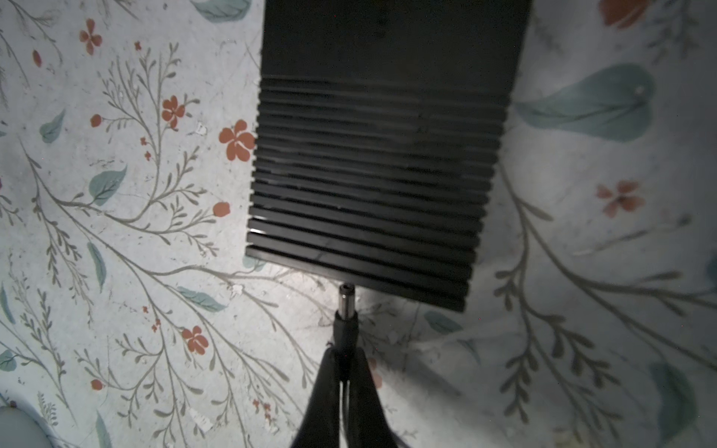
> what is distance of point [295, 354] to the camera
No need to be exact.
11 centimeters
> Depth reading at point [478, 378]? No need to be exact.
9 centimeters
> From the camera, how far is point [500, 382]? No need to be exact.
9 centimeters
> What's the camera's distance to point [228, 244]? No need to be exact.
11 centimeters
